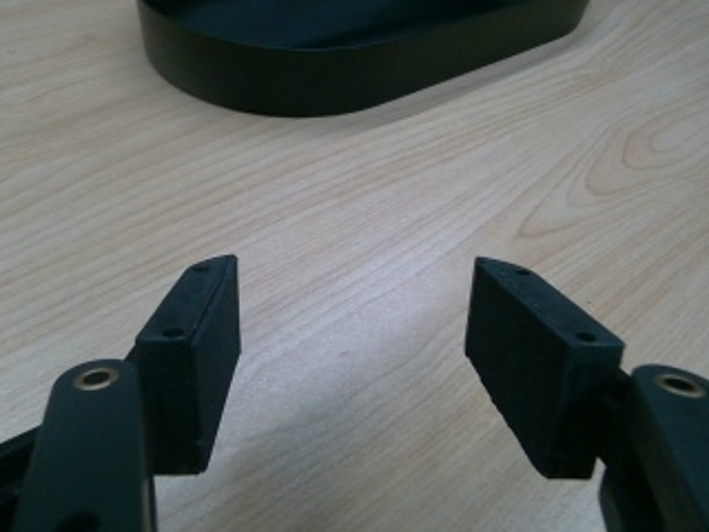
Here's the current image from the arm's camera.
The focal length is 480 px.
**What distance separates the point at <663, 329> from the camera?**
16.2cm

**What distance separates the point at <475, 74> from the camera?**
25.7cm

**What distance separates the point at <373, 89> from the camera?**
21.8cm

